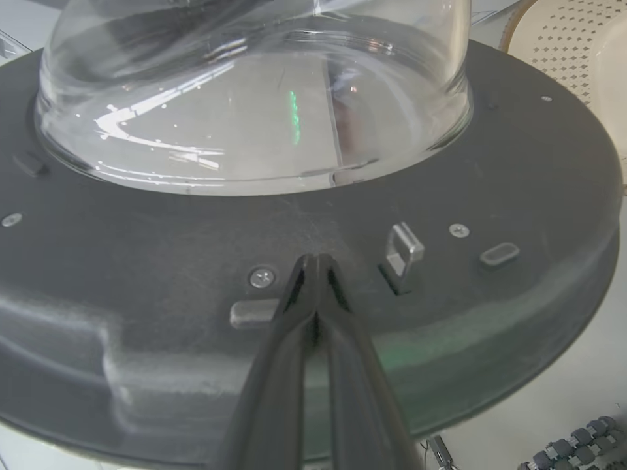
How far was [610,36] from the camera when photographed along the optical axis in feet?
1.151

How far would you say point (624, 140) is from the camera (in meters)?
0.381

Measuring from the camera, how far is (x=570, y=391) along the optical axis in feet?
1.639

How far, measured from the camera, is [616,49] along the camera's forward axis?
1.177 ft

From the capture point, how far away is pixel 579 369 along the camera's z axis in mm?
490

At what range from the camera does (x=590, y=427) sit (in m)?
0.451
